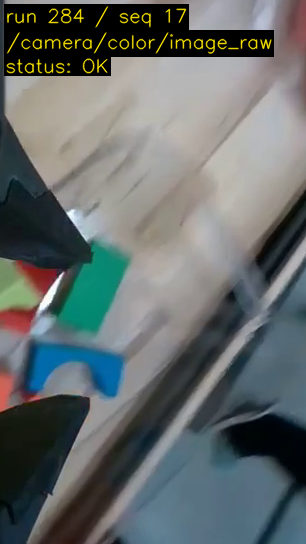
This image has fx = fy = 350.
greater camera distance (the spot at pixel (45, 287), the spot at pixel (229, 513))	The spot at pixel (229, 513).
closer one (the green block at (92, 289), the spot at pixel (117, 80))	The green block at (92, 289).
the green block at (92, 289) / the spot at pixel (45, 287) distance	3.0 cm.
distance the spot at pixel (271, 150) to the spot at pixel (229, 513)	143.1 cm.
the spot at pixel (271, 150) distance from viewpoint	34.5 cm.
